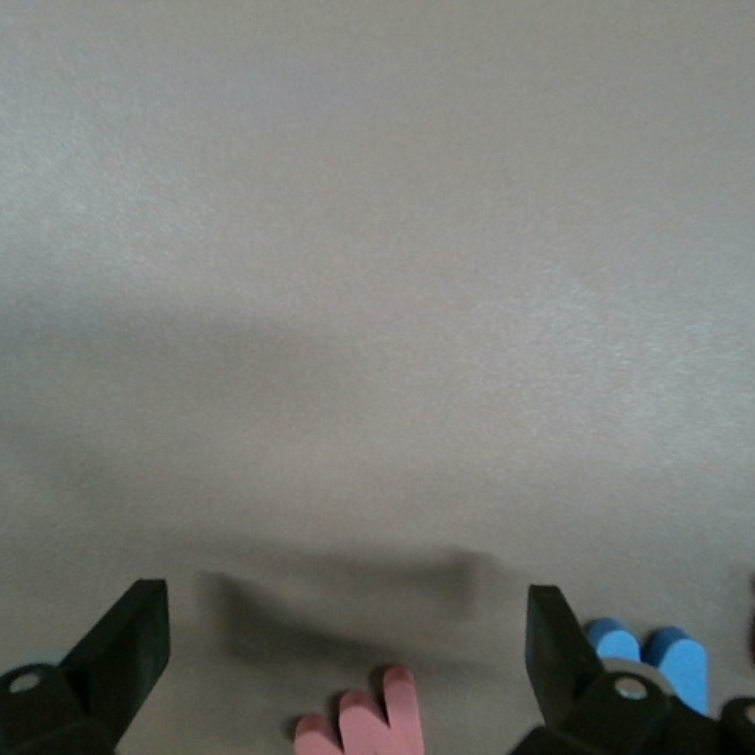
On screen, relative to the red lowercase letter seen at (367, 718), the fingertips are higher.
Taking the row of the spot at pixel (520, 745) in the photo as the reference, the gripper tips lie above it.
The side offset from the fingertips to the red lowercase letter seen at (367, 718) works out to 0.2 inches to the right.
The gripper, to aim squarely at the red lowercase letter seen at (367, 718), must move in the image down.
